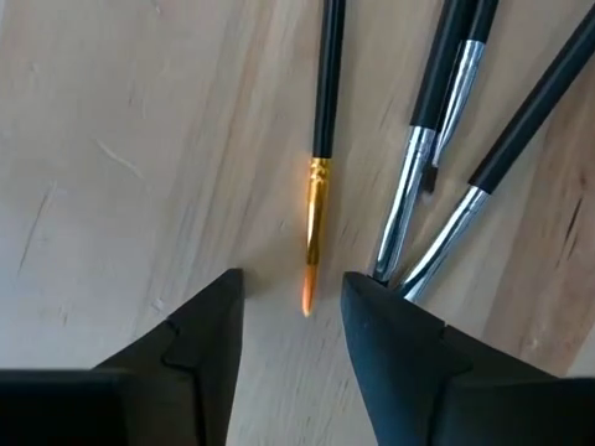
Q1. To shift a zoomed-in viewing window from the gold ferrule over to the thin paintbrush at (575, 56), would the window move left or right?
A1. right

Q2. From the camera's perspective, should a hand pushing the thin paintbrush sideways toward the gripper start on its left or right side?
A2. right

